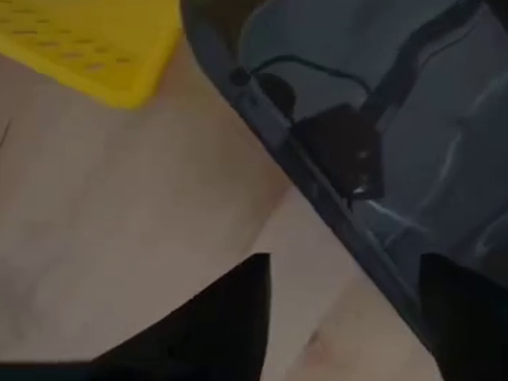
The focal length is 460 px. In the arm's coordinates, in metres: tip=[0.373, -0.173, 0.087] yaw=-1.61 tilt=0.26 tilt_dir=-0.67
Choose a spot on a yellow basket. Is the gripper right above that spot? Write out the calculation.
Yellow basket: pixel (62, 0)
Where the gripper would land: (299, 209)
Error right in the picture ≈ -0.092 m
Error up in the picture ≈ 0.086 m
Picture right, in the arm's axes = (cos(yaw), sin(yaw)) = (cos(-1.61), sin(-1.61)) = (-0.039, -0.999)
Picture up, in the arm's axes = (-sin(yaw), cos(yaw)) = (0.999, -0.039)
Move = error right × picture right + error up × picture up = -0.092 × (-0.039, -0.999) + 0.086 × (0.999, -0.039) = (0.090, 0.089) m
Target = tip + move = (0.373, -0.173) + (0.090, 0.089) = (0.463, -0.084) m
Length of the move = √(0.090² + 0.089²) = 0.127 m
Lined up (within 0.02 m)? 0.127 ≥ 0.02, so no
